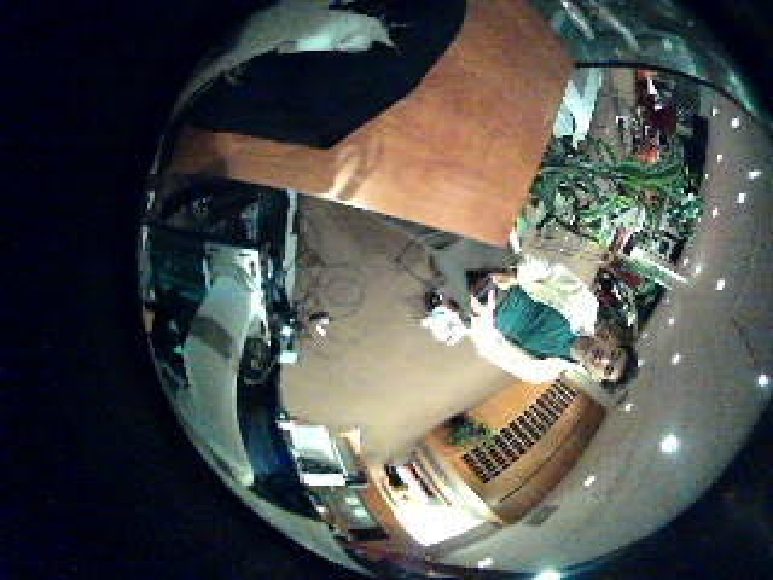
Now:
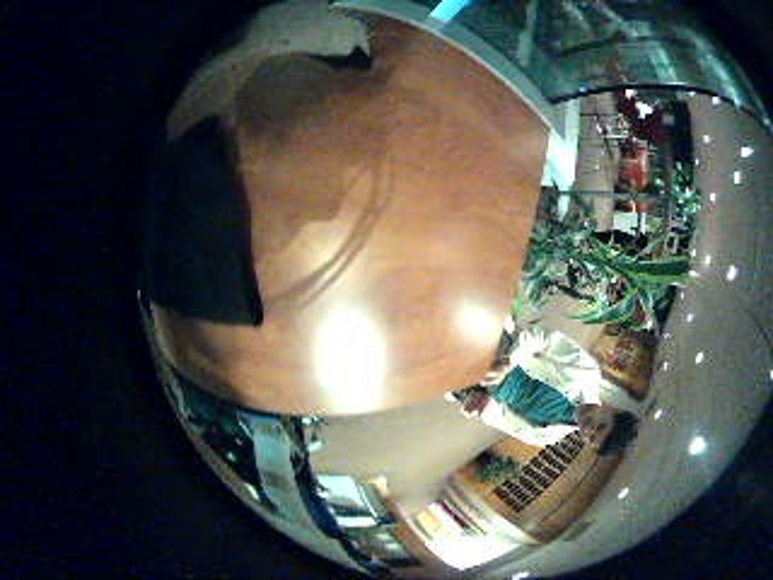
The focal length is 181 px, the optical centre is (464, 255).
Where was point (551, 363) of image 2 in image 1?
[554, 290]
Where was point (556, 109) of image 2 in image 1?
[579, 71]
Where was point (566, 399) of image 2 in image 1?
[568, 328]
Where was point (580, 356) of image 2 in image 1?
[583, 288]
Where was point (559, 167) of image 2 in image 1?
[574, 117]
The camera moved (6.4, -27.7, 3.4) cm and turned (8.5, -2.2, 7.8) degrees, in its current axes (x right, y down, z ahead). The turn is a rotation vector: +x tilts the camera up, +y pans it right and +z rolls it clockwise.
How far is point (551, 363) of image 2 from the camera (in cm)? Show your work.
In image 1: (554, 290)
Lens distortion: too large to triangulate
Depth ≈ 67.0 cm
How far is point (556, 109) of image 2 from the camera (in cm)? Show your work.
In image 1: (579, 71)
Lens distortion: too large to triangulate
Depth ≈ 71.9 cm
